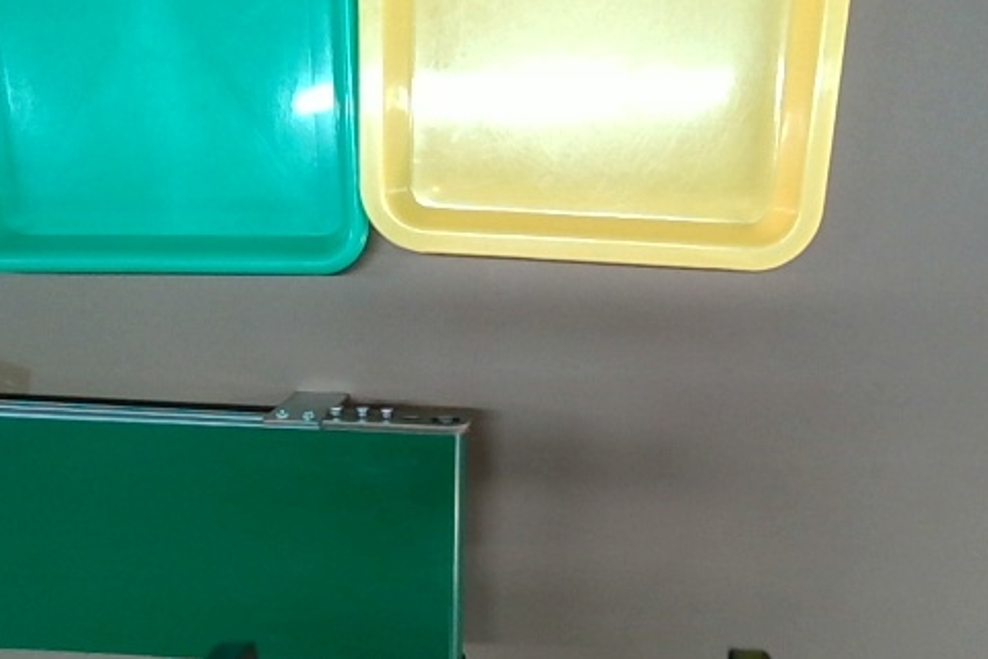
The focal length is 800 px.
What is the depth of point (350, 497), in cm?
45.7
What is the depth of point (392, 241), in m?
0.461
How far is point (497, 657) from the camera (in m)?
0.556
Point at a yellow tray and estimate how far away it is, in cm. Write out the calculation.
Position in the image: (600, 64)
Edges: (361, 75), (838, 75)
Size in pixels = 838 - 361 = 477 px
Physical size ~ 26.4 cm
Depth = focal length * physical size / size in pixels = 800 * 26.4 / 477 = 44.3 cm
